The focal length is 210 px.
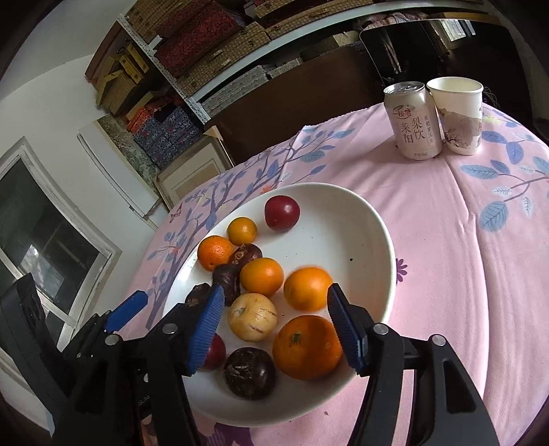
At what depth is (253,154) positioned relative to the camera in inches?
43.00

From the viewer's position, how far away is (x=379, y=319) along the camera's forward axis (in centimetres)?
10.3

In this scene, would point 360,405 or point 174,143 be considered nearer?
point 360,405

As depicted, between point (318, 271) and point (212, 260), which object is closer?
point (318, 271)

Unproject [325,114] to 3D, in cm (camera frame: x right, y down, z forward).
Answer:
(23.2, -56.4, 86.8)

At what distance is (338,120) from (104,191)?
140.4cm

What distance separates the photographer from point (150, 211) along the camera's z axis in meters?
1.319

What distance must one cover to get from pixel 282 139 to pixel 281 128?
0.191 ft

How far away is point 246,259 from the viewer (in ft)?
0.719

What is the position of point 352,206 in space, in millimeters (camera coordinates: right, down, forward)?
(70, -25, 184)

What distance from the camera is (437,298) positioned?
0.114 metres

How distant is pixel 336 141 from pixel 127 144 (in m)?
1.533

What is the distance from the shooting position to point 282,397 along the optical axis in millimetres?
115

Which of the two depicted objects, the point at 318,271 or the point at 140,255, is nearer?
the point at 318,271

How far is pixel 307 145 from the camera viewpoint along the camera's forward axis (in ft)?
1.259

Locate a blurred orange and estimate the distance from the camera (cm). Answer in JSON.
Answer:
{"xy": [307, 288], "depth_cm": 15.0}

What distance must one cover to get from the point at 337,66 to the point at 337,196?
34.59 inches

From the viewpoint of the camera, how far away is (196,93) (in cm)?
90.1
